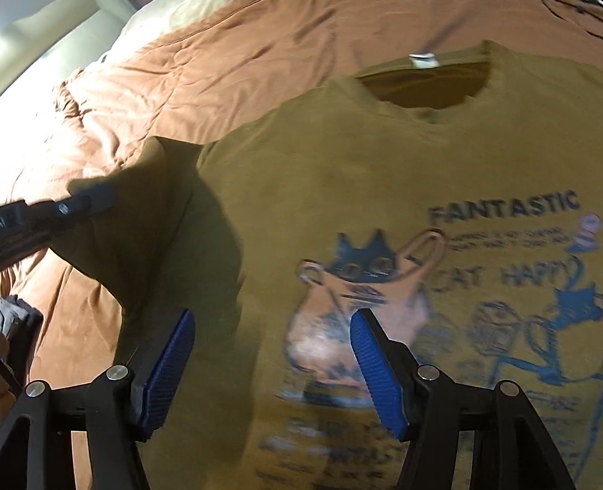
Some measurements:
Give me the depth of the surface at <293, 477>. Answer in centimeters. Answer in a sentence.
From the look of it, the surface at <293, 477> is 13.7 cm from the camera.
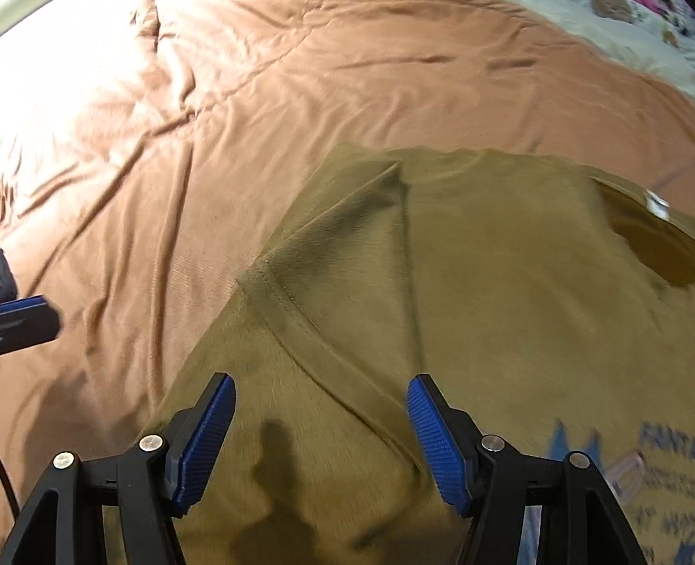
Give me the depth of the surface at <353, 475>. Answer in centimeters. Answer in a sentence.
From the look of it, the surface at <353, 475> is 12.4 cm from the camera.
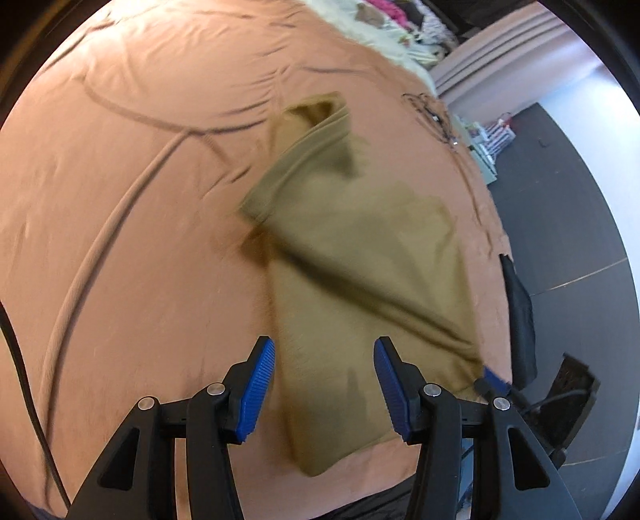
Give me the depth of the surface at <167, 378>. Answer in centimeters. Answer in a sentence.
From the look of it, the surface at <167, 378> is 10.8 cm from the camera.
